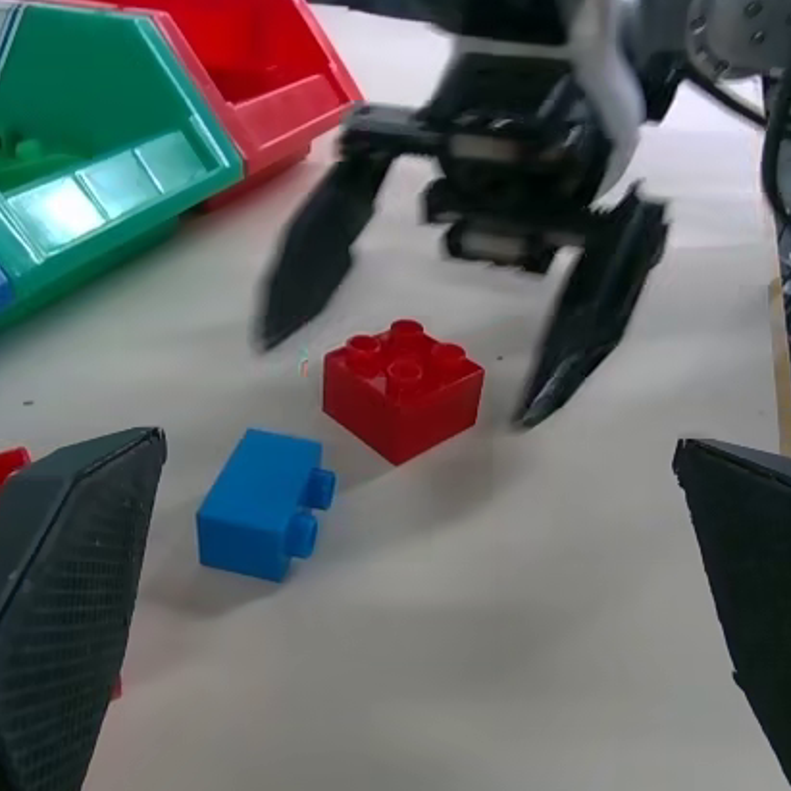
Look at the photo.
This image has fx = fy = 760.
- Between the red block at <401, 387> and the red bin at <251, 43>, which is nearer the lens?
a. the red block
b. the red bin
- a.
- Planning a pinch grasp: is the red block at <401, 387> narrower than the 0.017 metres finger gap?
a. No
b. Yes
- a.
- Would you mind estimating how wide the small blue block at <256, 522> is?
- 2.3 centimetres
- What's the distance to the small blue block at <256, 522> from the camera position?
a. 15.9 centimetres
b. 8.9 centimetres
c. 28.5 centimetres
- a.
